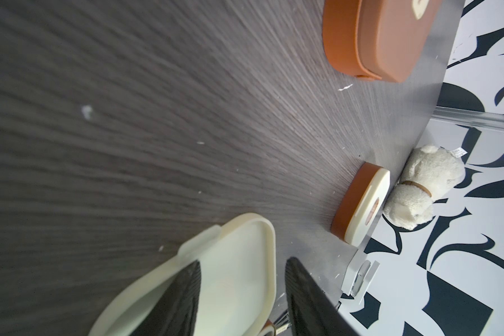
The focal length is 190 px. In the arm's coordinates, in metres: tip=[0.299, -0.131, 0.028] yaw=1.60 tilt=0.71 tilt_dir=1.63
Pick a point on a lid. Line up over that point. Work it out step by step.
Lid: pixel (232, 249)
Where the gripper would land: (219, 249)
Gap right in the picture ≈ 0.009 m
Gap up in the picture ≈ -0.006 m
Picture right, in the arm's axes = (cos(yaw), sin(yaw)) = (cos(1.60), sin(1.60)) = (-0.029, 1.000)
Picture up, in the arm's axes = (-sin(yaw), cos(yaw)) = (-1.000, -0.029)
Move = gap right × picture right + gap up × picture up = 0.009 × (-0.029, 1.000) + (-0.006) × (-1.000, -0.029) = (0.006, 0.009) m
New position = tip + move = (0.299, -0.131) + (0.006, 0.009) = (0.305, -0.122) m
Length of the move = √(0.006² + 0.009²) = 0.011 m
Already lined up (within 0.02 m)? 0.011 < 0.02, so yes
